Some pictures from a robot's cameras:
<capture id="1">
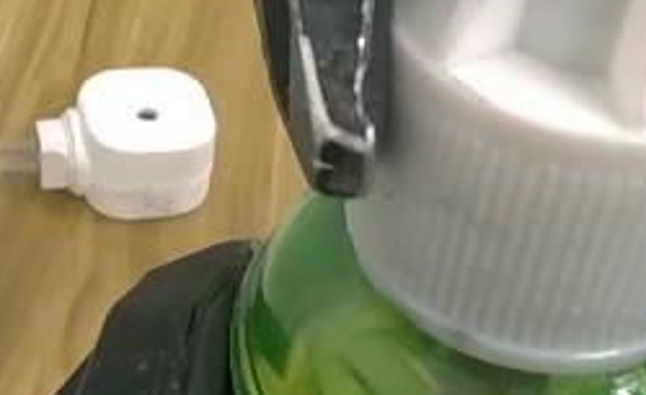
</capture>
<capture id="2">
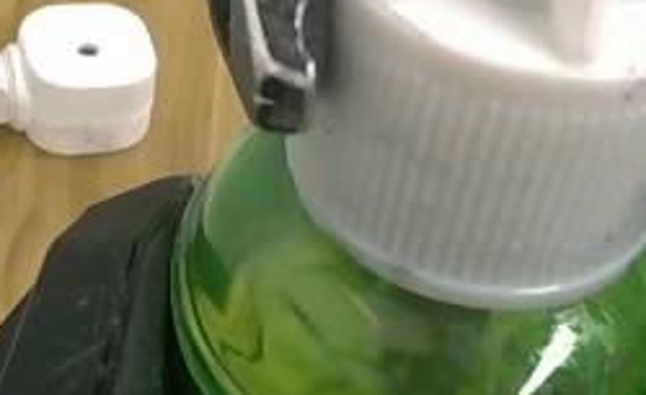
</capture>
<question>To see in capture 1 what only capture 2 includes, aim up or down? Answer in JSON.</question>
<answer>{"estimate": "down"}</answer>
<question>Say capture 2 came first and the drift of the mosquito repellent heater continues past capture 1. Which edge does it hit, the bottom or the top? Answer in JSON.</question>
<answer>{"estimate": "the bottom"}</answer>
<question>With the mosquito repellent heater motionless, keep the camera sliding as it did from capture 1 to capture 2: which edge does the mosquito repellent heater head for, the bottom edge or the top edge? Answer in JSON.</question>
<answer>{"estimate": "the top edge"}</answer>
